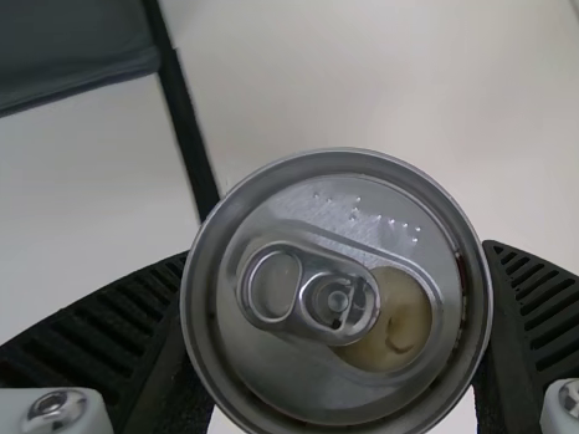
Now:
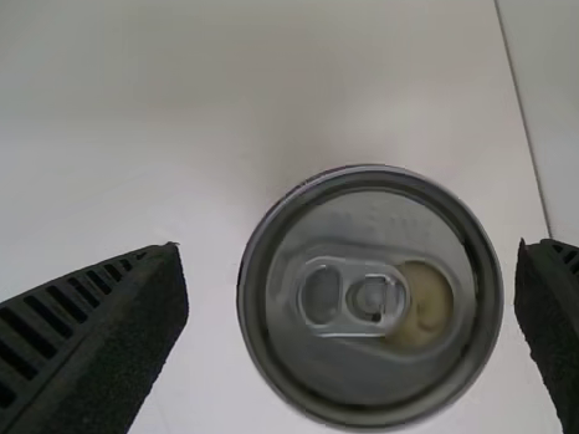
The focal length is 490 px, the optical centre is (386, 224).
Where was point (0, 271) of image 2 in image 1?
[239, 104]
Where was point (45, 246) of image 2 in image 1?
[264, 87]
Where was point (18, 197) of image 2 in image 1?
[245, 59]
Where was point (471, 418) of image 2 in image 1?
[558, 184]
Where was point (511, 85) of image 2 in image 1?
out of view
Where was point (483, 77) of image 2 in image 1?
out of view
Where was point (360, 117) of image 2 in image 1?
out of view
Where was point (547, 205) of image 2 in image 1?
out of view
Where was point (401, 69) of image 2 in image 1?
out of view
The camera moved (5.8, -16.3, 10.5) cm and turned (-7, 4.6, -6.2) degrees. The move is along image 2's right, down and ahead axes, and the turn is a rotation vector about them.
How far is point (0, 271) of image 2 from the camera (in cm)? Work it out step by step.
Match in image 1: (239, 104)
Lens distortion: small
With the camera's turn undone = (239, 104) rotated by (7, -4.6, 6.2) degrees = (206, 15)
Shift in y = 15 − 271 = -256 px
Pixels from centre = 15 − 224 = -209 px
Depth = (focal length × move down − pixels from centre × move ahead) ÷ shift = (490 × (-16.3) − (-209) × 10.5) ÷ (-256) = (-7987 − (-2194.5)) ÷ (-256) = -5792.5 ÷ (-256) = 22.6 cm
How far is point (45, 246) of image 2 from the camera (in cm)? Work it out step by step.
Match in image 1: (264, 87)
Lens distortion: small
With the camera's turn undone = (264, 87) rotated by (7, -4.6, 6.2) degrees = (235, 0)
Shift in y = 0 − 246 = -246 px
Pixels from centre = 0 − 224 = -224 px
Depth = (focal length × move down − pixels from centre × move ahead) ÷ shift = (490 × (-16.3) − (-224) × 10.5) ÷ (-246) = (-7987 − (-2352)) ÷ (-246) = -5635 ÷ (-246) = 22.9 cm
